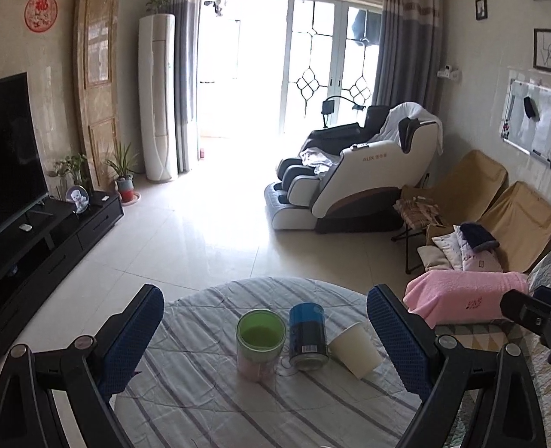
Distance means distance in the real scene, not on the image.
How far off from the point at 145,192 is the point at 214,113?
1605mm

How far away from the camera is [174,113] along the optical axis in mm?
2456

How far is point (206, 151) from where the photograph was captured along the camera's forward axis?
129.83 inches

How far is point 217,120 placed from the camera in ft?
11.05

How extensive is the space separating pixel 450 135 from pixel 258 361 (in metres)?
2.61

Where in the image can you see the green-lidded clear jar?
(262, 344)

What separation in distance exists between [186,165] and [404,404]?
293.1 cm

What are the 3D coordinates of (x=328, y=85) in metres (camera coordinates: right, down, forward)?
(0.580, -1.456, 2.497)

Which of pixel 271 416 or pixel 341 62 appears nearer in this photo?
pixel 271 416

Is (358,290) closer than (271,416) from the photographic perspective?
No

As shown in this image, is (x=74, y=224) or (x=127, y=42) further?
(x=127, y=42)

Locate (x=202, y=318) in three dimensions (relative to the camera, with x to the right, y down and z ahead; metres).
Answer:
(-0.141, 0.185, 0.481)

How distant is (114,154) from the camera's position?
2062mm

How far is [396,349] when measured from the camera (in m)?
0.08

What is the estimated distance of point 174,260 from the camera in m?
1.64

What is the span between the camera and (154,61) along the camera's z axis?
1945mm

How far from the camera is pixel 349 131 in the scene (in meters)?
2.17

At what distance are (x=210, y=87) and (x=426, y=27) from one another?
9.084 ft
